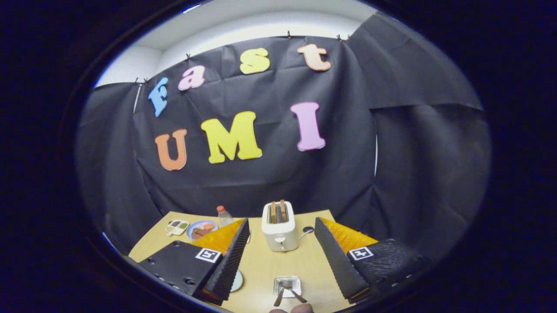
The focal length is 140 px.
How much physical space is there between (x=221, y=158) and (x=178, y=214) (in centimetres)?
60.0

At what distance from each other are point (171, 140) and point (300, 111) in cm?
88.2

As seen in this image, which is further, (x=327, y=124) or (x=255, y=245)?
(x=327, y=124)

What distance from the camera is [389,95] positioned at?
1.620ft

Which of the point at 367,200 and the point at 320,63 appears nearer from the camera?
the point at 320,63

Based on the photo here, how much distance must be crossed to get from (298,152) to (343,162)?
282 millimetres

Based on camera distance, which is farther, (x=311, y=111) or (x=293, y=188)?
(x=293, y=188)

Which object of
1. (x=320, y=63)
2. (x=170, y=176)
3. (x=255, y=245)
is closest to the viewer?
(x=255, y=245)

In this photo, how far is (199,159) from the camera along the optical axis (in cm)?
77.0

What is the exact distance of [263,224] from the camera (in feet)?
1.476

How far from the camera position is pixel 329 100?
0.712 metres

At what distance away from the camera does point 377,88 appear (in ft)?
1.860

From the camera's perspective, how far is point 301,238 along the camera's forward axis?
1.714 ft

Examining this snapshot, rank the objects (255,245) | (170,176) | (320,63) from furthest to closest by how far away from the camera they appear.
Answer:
(170,176), (320,63), (255,245)

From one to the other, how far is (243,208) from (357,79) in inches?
48.37

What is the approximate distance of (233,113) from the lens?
73.7cm

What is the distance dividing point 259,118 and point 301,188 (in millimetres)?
531

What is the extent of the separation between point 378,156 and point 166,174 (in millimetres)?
1462

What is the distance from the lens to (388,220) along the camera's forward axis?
0.576 meters

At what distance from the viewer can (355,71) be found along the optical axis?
656 millimetres

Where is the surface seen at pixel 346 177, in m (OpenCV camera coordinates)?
(0.392, 0.131, 0.790)

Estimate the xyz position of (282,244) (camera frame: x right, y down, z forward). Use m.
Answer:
(0.000, 0.365, 0.425)

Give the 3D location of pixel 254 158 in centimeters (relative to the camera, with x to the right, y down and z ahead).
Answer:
(-15.8, -0.6, 79.0)
